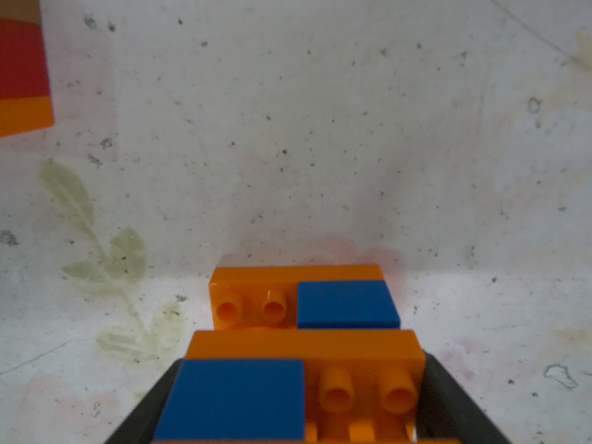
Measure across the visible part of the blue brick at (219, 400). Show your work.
True span ≈ 3.1 cm
Edge pixels: (166, 400), (303, 400)
Span in pixels = 303 - 166 = 137 px
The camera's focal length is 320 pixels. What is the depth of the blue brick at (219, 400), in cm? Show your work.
Distance from the camera = focal length · true span / span in pixels = 320 · 3.1 / 137 = 7.2 cm
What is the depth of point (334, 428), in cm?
8.5
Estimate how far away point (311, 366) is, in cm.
8.3
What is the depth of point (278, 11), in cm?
9.5
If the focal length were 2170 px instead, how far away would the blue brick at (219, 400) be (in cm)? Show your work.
Distance from the camera = focal length · true span / span in pixels = 2170 · 3.1 / 137 = 49.1 cm
